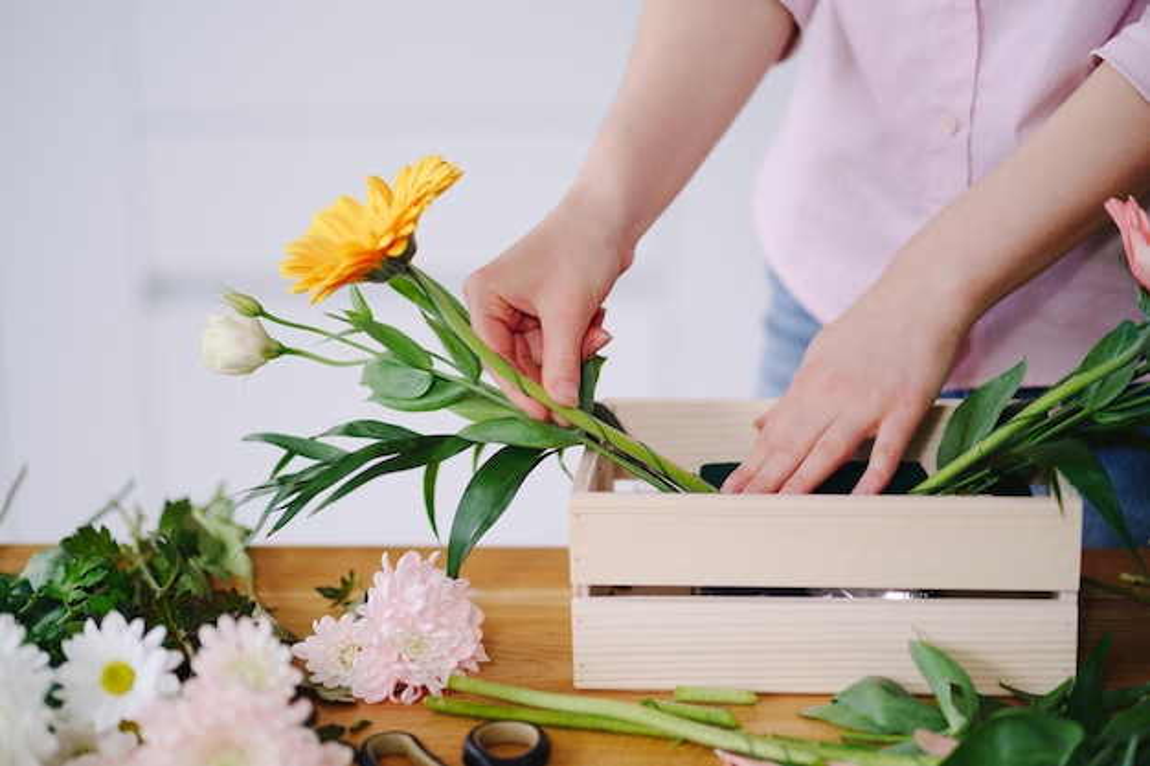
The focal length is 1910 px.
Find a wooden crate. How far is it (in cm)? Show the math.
Pixel: (809, 574)
Edges: (574, 555), (1077, 596)
Size in the image = √((1077 − 574)² + (596 − 555)²) = 505 px
Physical size ≈ 29.3 cm
Distance = focal length × physical size ÷ size in the image = 1910 × 29.3 ÷ 505 = 110.8 cm
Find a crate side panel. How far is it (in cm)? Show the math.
Pixel: (823, 540)
Edges: (570, 537), (1077, 544)
Size in the image = √((1077 − 570)² + (544 − 537)²) = 507 px
Physical size ≈ 29.2 cm
Distance = focal length × physical size ÷ size in the image = 1910 × 29.2 ÷ 507 = 110.0 cm
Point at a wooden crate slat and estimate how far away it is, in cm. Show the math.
Pixel: (818, 642)
Edges: (575, 645), (1075, 642)
Size in the image = √((1075 − 575)² + (645 − 642)²) = 500 px
Physical size ≈ 29.2 cm
Distance = focal length × physical size ÷ size in the image = 1910 × 29.2 ÷ 500 = 111.5 cm
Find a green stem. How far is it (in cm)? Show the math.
Pixel: (544, 399)
Edges: (408, 270), (713, 491)
Size in the image = √((713 − 408)² + (491 − 270)²) = 377 px
Physical size ≈ 23.3 cm
Distance = focal length × physical size ÷ size in the image = 1910 × 23.3 ÷ 377 = 118.0 cm
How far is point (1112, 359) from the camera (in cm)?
112.8
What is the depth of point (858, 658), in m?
1.116
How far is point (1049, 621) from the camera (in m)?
1.108
